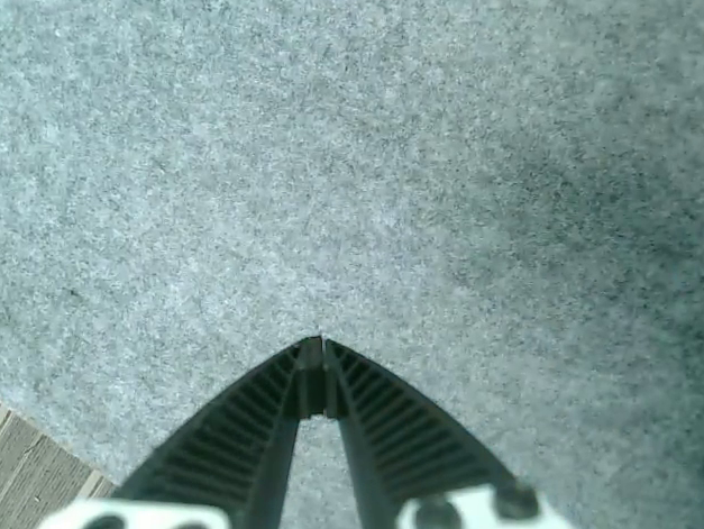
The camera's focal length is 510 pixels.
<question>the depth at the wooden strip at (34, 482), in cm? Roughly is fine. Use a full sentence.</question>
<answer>Looking through the camera, the wooden strip at (34, 482) is about 106cm away.</answer>
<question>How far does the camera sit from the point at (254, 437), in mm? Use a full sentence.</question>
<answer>The camera is separated from the point at (254, 437) by 94mm.</answer>
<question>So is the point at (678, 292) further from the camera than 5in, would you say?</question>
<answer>yes</answer>
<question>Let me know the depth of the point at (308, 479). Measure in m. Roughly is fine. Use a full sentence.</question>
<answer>The z-distance from the camera to the point at (308, 479) is 0.27m.</answer>
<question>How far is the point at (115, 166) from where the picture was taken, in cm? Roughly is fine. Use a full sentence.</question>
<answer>Along the camera's viewing axis, the point at (115, 166) is 25cm out.</answer>
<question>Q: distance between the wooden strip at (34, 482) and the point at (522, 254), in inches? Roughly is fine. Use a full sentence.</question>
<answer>In the real scene, the wooden strip at (34, 482) and the point at (522, 254) are separated by 47in, point to point.</answer>
